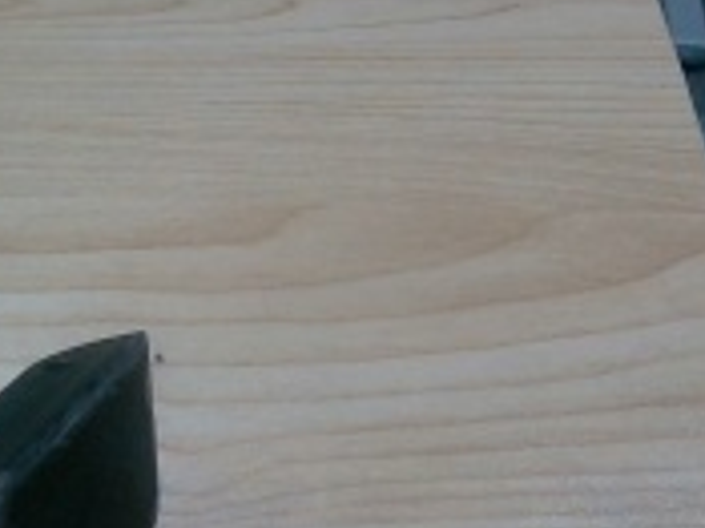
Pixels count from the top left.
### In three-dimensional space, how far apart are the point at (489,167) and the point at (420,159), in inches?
Looks like 0.6 inches.

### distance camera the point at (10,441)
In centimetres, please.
Estimated at 7.4 centimetres.

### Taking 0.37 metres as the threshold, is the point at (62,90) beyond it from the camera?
Nope

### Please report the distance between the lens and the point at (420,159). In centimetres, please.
It's 20.7 centimetres away.

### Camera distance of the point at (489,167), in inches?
Approximately 8.1 inches.

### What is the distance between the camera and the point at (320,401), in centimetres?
15.5 centimetres, roughly.

